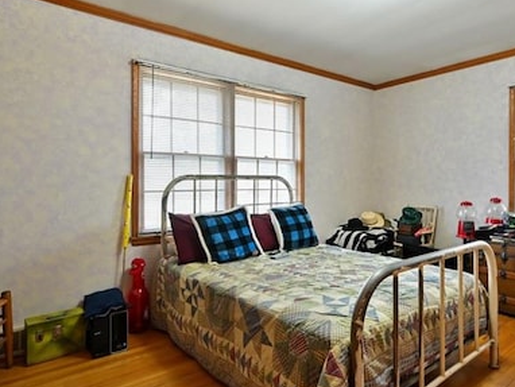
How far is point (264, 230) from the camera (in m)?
3.223
